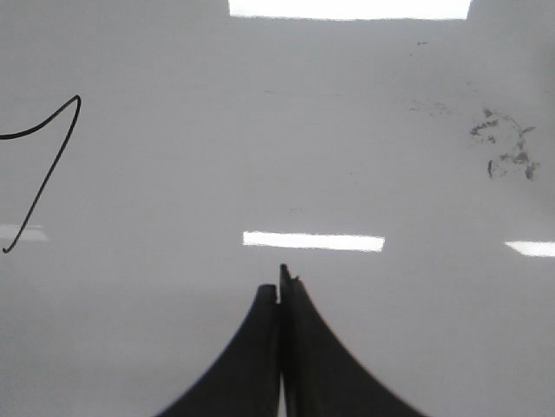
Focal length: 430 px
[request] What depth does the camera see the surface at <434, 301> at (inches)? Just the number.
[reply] 12.8
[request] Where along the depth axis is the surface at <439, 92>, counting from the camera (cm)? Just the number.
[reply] 35.2
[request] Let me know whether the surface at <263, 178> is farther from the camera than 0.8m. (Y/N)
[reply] N
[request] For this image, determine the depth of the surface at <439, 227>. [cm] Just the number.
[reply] 33.4
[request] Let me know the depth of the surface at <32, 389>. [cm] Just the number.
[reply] 32.3
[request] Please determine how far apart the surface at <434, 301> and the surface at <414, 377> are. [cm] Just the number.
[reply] 5.7
